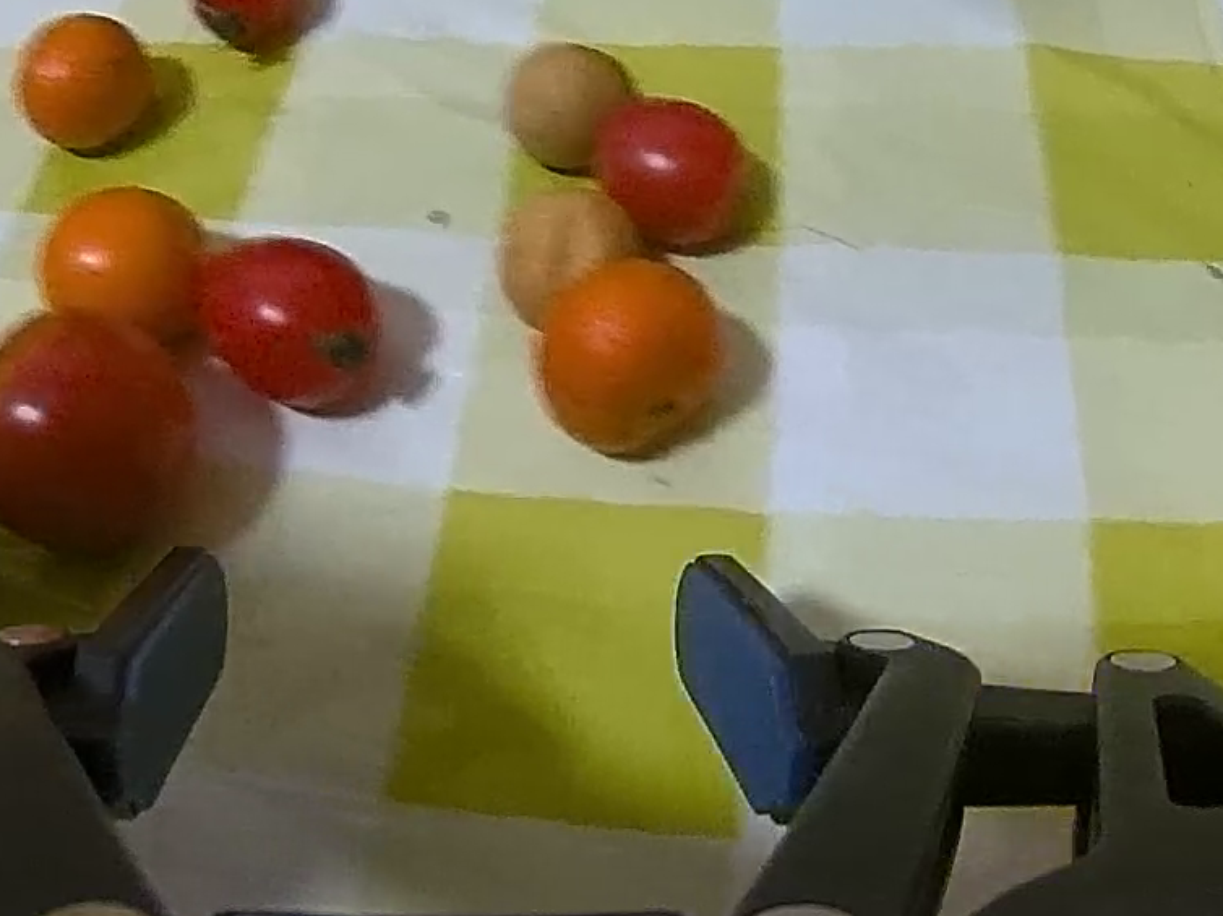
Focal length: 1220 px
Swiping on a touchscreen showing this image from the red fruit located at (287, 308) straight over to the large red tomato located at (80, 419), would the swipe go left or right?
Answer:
left
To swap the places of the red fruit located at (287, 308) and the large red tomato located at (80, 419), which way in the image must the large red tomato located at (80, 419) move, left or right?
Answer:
right
